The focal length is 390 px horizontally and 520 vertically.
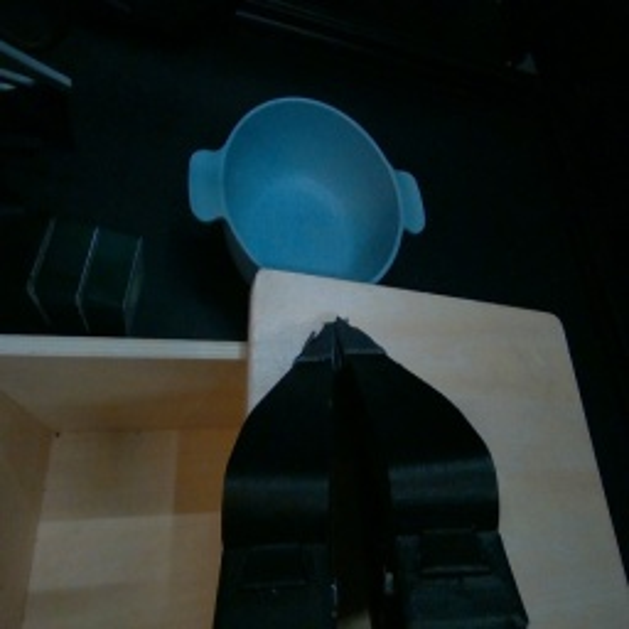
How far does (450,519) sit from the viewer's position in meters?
0.072

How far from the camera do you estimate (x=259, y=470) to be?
2.93 inches

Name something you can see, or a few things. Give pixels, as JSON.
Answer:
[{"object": "wooden box", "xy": [148, 468]}]

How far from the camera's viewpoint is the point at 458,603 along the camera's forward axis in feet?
0.212

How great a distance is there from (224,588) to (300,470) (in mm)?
20

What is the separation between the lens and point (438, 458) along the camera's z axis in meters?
0.075

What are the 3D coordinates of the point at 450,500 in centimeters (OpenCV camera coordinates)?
(2.6, 2.6, 7.2)

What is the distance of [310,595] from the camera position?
2.61 inches

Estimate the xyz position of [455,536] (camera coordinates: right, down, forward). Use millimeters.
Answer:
(26, 31, 72)

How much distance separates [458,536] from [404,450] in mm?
15

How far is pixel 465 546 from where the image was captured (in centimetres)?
7.1

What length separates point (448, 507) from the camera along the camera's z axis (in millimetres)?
72

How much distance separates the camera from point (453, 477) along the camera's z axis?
0.238ft

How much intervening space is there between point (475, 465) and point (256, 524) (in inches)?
1.66

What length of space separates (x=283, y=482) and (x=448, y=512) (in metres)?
0.031
